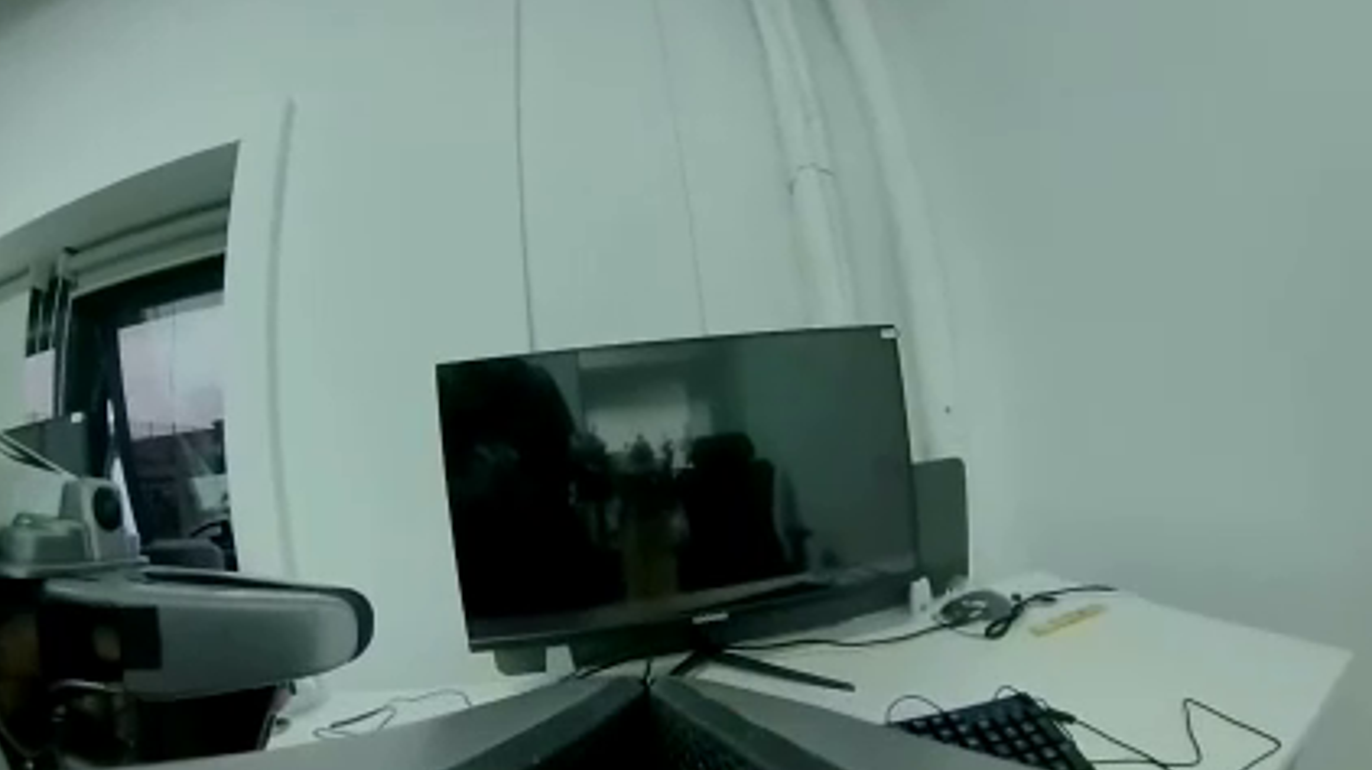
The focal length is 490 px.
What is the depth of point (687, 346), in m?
0.621
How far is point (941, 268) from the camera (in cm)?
84.8
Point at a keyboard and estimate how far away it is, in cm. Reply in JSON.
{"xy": [1015, 729], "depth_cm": 37.4}
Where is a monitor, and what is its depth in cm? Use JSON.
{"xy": [638, 498], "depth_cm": 61.2}
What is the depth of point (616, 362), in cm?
61.3
